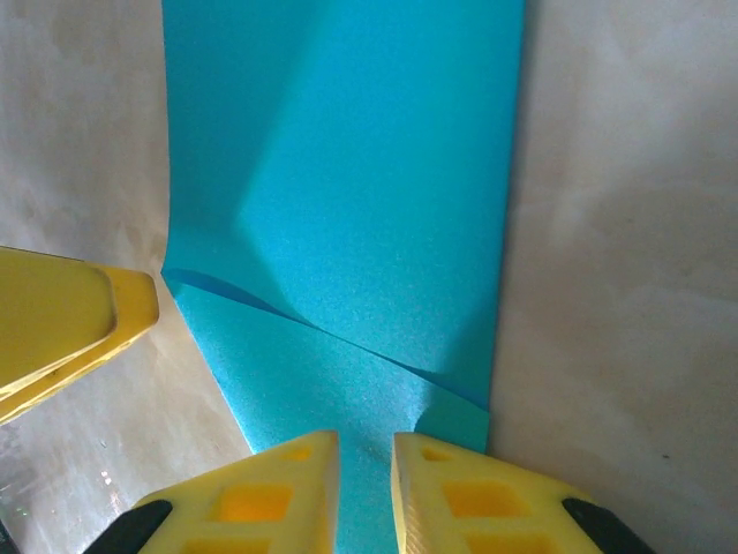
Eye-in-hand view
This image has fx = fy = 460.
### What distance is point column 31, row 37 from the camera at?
Looks like 0.172m.

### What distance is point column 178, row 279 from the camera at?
Looks like 0.135m.

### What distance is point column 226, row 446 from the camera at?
Looks like 0.134m.

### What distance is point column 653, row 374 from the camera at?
Looks like 0.064m.

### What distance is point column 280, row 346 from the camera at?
Looks like 0.112m.

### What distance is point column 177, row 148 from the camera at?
Looks like 0.125m.

